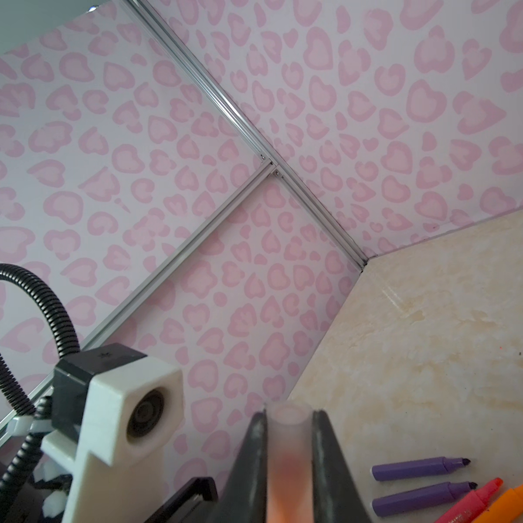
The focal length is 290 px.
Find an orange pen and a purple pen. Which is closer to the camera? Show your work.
Orange pen: at (514, 494), depth ≈ 25.4 cm
Purple pen: at (436, 465), depth ≈ 31.8 cm
Depths: 25.4 < 31.8
Closer: orange pen
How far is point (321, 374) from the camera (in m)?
0.635
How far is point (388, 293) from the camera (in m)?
0.656
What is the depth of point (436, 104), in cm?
52.7
